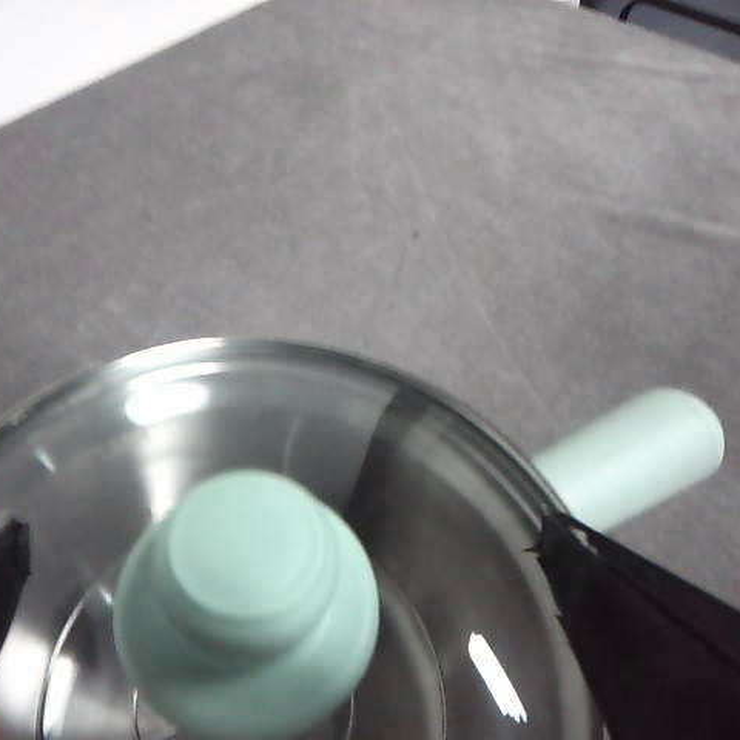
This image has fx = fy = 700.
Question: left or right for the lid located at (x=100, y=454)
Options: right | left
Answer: left

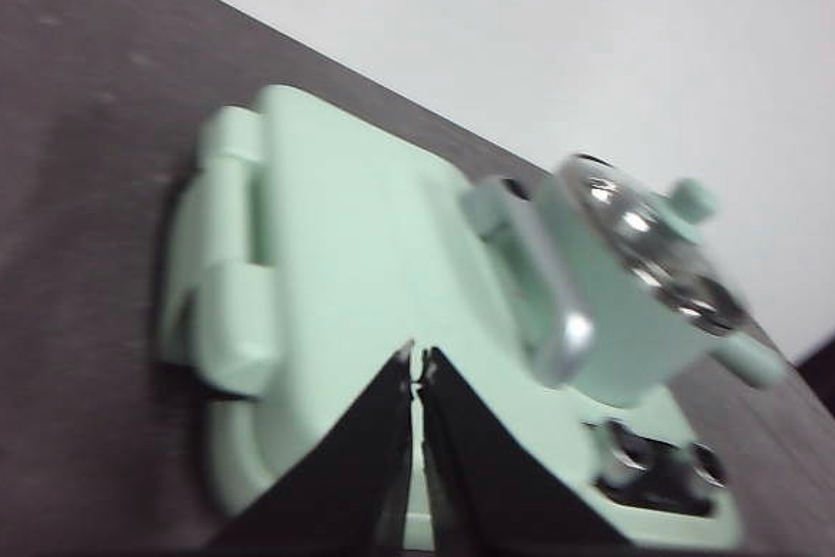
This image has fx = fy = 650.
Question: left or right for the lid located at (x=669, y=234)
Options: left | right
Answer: right

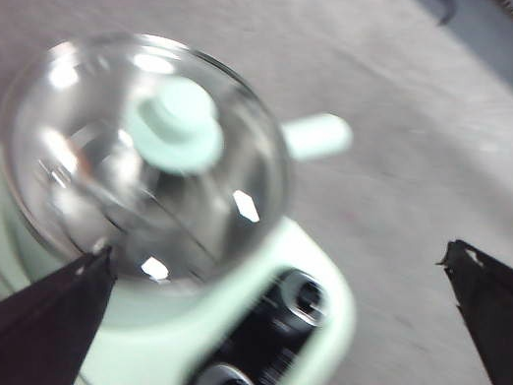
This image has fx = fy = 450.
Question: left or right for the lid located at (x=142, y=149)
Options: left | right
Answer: left

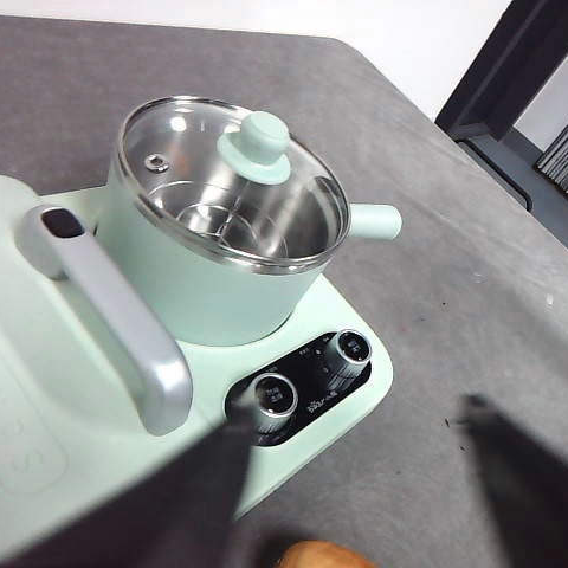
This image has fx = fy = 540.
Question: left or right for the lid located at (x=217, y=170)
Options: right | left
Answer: left

